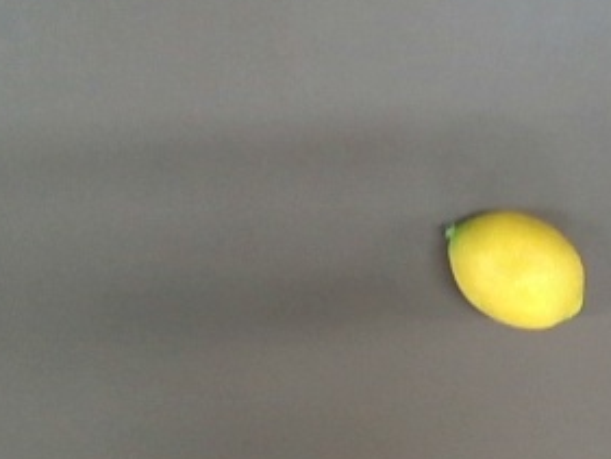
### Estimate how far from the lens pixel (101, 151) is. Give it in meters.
About 0.578 m from the camera.

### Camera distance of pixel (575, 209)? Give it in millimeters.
About 524 mm from the camera.

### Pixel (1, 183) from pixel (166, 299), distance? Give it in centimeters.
Roughly 13.1 cm in a straight line.

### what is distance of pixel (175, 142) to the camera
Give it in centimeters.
I'd estimate 56.7 cm.

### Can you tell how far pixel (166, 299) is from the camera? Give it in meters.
About 0.591 m.

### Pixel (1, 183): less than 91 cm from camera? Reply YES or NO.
YES

